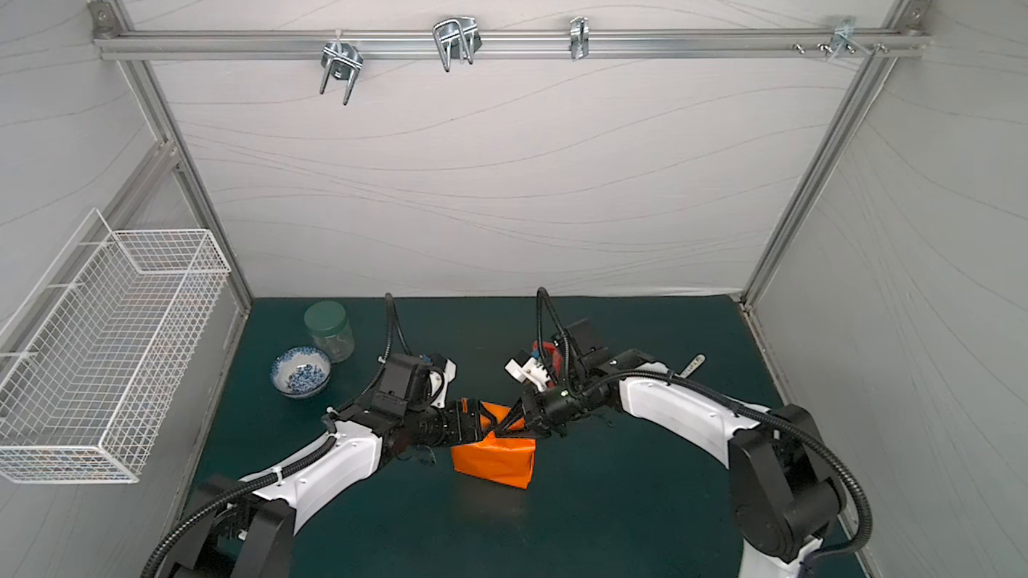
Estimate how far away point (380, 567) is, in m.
0.875
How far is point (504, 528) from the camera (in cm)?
90.5
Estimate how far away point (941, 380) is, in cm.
76.9
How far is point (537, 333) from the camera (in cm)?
86.2
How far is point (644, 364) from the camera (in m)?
0.689
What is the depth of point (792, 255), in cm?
114.6
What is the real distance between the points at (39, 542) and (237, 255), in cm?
67.6
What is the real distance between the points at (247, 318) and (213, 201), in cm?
27.4
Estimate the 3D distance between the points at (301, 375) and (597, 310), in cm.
65.9
